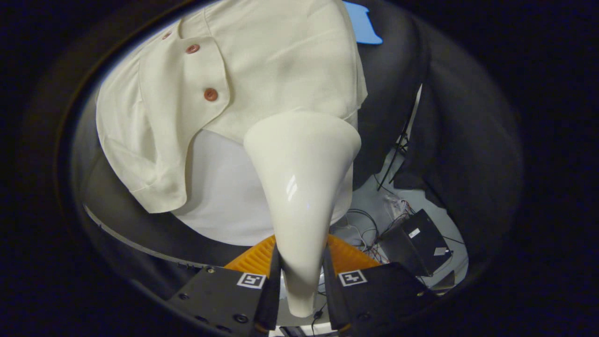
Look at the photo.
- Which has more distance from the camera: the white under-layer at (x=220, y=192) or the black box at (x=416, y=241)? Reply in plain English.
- Measured from the camera, the farther of the black box at (x=416, y=241) and the white under-layer at (x=220, y=192) is the black box.
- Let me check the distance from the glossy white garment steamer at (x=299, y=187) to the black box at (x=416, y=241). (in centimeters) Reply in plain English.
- The vector from the glossy white garment steamer at (x=299, y=187) to the black box at (x=416, y=241) has a length of 70.6 cm.
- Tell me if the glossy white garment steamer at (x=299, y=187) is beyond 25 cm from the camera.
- no
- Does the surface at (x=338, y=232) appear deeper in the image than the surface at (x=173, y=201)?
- yes
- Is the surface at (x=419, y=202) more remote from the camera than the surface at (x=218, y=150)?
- yes
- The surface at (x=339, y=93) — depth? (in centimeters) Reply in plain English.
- The depth of the surface at (x=339, y=93) is 16.7 cm.
